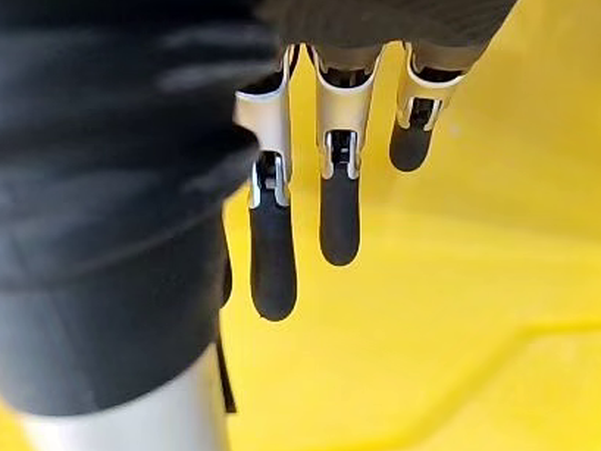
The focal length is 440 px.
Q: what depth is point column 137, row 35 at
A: About 0.044 m
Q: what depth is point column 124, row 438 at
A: About 0.064 m
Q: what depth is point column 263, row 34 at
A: About 0.056 m
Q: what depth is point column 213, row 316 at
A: About 0.066 m
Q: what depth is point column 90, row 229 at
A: About 0.051 m
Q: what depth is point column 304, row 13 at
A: About 0.071 m
